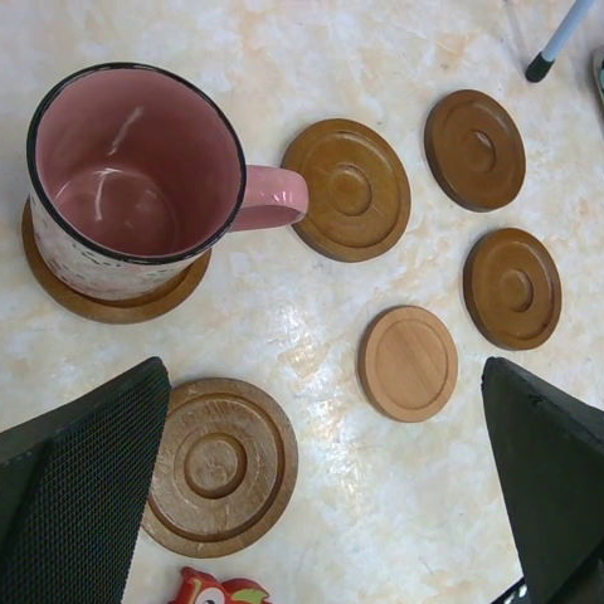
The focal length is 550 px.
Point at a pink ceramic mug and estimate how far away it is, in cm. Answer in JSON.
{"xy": [147, 185], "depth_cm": 33.4}
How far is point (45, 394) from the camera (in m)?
0.307
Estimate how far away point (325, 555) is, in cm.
37.4
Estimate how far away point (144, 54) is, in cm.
35.9
